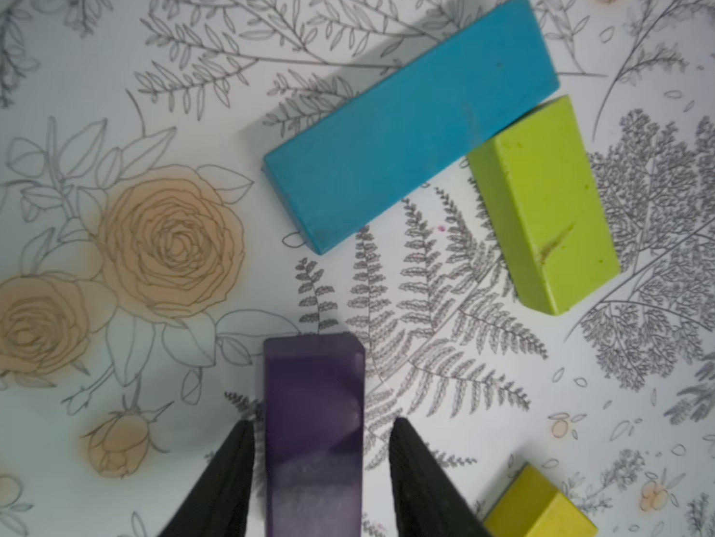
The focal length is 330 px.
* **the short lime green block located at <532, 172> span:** 2.3 inches
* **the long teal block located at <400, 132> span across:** 1.1 inches
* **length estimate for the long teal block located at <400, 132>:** 3.5 inches
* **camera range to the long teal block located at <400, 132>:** 3.5 inches
